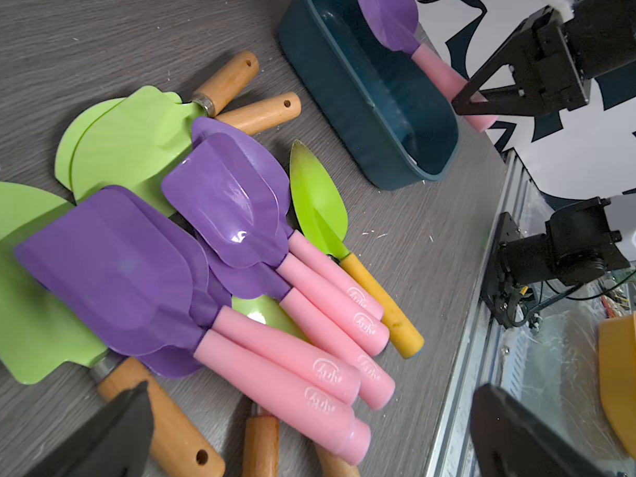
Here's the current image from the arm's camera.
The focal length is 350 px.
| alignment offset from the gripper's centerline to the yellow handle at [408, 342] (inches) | 3.6 right; 5.6 down |
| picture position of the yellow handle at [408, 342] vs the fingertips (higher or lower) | higher |
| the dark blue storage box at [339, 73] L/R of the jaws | right |
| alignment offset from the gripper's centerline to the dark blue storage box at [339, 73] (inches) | 1.3 right; 1.9 up |
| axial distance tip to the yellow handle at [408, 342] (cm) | 16.0 |
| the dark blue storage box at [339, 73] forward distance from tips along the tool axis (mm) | 288 |
